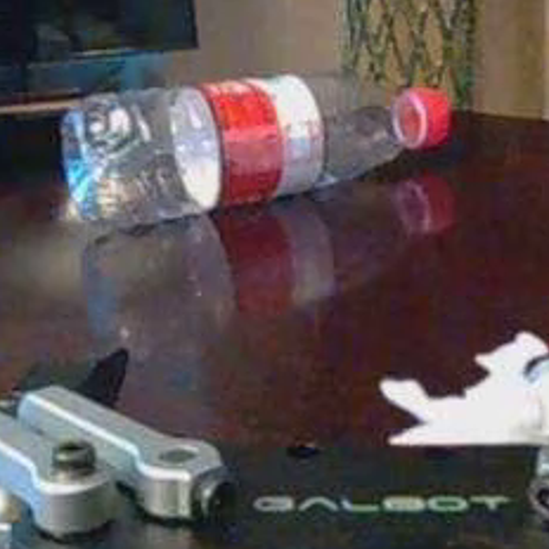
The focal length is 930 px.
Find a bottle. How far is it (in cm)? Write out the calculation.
Position in the image: (150, 154)
Opposite edges: (249, 79), (264, 199)
Apparent span = √((264 - 249)² + (199 - 79)²) = 121 px
True span ≈ 6.1 cm
Depth = focal length · true span / apparent span = 930 · 6.1 / 121 = 46.9 cm
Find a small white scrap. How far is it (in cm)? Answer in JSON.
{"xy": [474, 417], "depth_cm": 25.1}
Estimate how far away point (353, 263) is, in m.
0.376
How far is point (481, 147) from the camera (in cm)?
54.9
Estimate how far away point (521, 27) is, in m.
2.604
